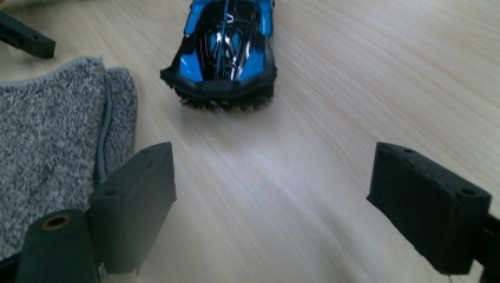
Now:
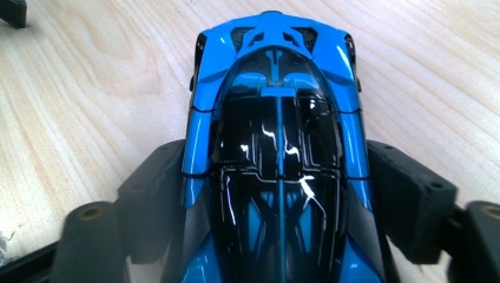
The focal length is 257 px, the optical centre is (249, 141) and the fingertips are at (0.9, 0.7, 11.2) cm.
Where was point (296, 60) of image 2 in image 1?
out of view
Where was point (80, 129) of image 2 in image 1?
[133, 35]
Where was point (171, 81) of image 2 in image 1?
[182, 15]
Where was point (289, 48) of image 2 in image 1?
out of view
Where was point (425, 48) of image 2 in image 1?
out of view
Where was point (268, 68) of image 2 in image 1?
out of view
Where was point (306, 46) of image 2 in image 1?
out of view
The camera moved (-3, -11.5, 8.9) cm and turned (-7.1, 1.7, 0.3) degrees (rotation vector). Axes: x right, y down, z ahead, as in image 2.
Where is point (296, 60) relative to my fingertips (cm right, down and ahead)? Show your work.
In image 1: out of view, so can't triangulate
Depth by eye ≈ 8.2 cm
Right of the camera = (x - centre x) * depth / focal length = (296 - 249) * 8.2 / 257 = 1.5 cm
Down from the camera = (y - centre y) * depth / focal length = (60 - 141) * 8.2 / 257 = -2.6 cm
Offset = (right, down, depth) - fingertips = (1.5, -2.6, 8.2) - (0.9, 0.7, 11.2) = (0.6, -3.3, -3.0) cm
If I closed now, would that point be between the fingertips? no
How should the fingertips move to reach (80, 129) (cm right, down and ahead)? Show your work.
In image 1: (133, 35)
Lens distortion: small
Without the rotation = (133, 35) rotated by (7.1, -1.7, -0.3) degrees = (115, -6)
Disparity in y = -6 - 129 = -135 px
Pixels from centre = -6 - 141 = -147 px
Depth = (focal length * move down - pixels from centre * move ahead) / disparity = (257 * (-11.5) - (-147) * 8.9) / (-135) = (-2955.5 - (-1308.3)) / (-135) = -1647.2 / (-135) = 12.2 cm
Right of the camera = (x - centre x) * depth / focal length = (80 - 249) * 12.2 / 257 = -8.0 cm
Down from the camera = (y - centre y) * depth / focal length = (129 - 141) * 12.2 / 257 = -0.6 cm
Offset = (right, down, depth) - fingertips = (-8.0, -0.6, 12.2) - (0.9, 0.7, 11.2) = (-8.9, -1.3, 1.0) cm
If I closed now, would that point be between the fingertips? no
